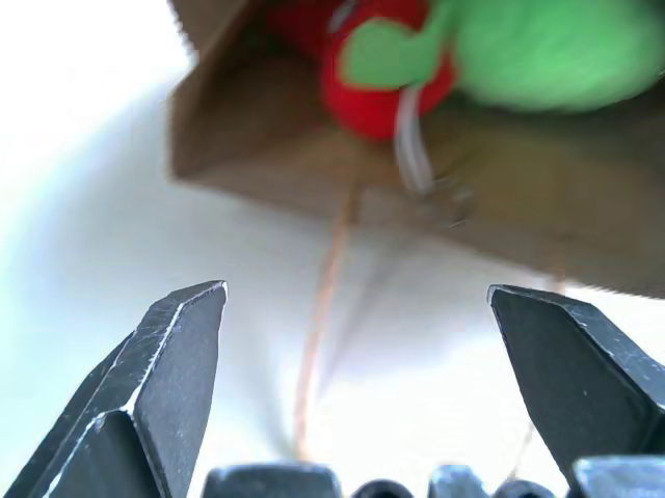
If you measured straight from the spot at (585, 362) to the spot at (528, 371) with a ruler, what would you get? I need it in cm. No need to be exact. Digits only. 2
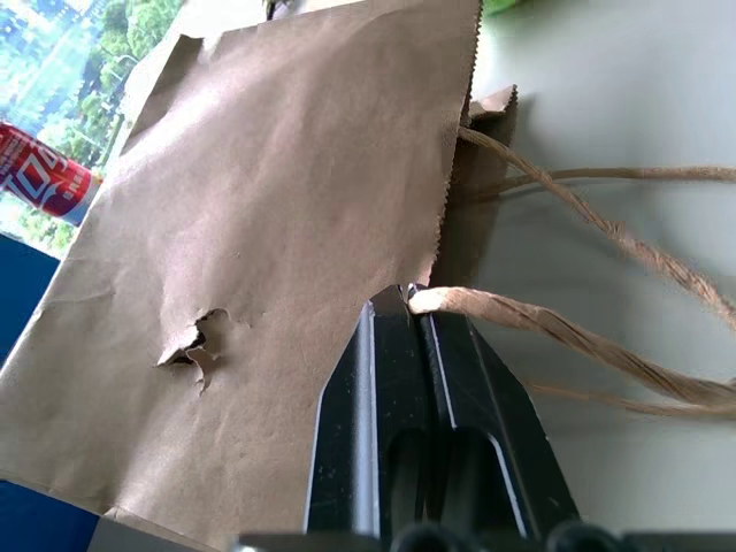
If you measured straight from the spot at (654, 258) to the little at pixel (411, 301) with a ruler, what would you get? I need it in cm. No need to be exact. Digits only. 7
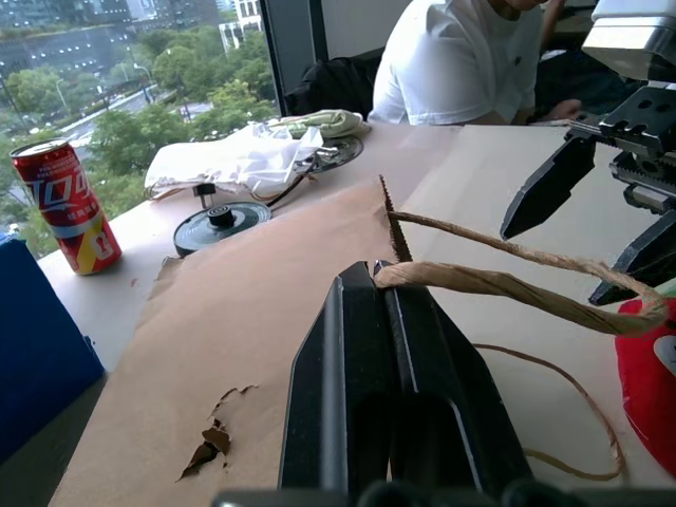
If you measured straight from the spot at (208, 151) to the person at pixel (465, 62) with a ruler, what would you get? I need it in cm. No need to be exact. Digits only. 55
